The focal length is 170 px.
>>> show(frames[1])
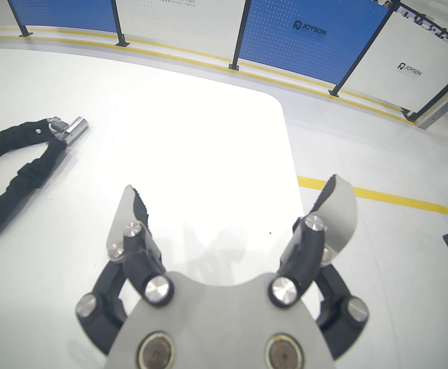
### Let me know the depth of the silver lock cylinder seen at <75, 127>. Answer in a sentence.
The depth at the silver lock cylinder seen at <75, 127> is 24.1 cm.

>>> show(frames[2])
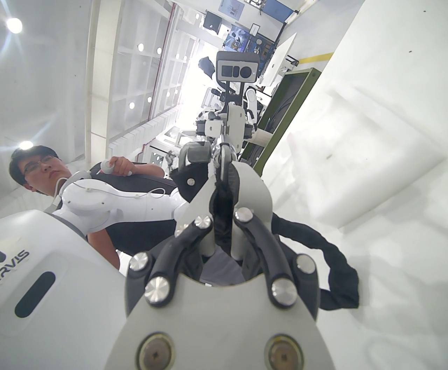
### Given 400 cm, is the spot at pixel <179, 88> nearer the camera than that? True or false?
false

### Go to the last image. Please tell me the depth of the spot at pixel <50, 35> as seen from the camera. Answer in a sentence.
From where the picture was taken, the spot at pixel <50, 35> is about 295.5 cm away.

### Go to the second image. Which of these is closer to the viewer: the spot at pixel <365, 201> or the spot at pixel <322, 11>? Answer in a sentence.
Measured from the camera, the closer of the spot at pixel <365, 201> and the spot at pixel <322, 11> is the spot at pixel <365, 201>.

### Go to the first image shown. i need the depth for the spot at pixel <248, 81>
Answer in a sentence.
The camera is separated from the spot at pixel <248, 81> by 211.3 cm.

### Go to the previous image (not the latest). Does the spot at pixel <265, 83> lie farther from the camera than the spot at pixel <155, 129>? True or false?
true

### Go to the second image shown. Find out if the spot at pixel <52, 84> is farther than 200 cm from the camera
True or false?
true

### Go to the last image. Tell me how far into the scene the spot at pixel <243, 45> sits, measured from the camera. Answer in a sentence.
From where the picture was taken, the spot at pixel <243, 45> is about 484.3 cm away.

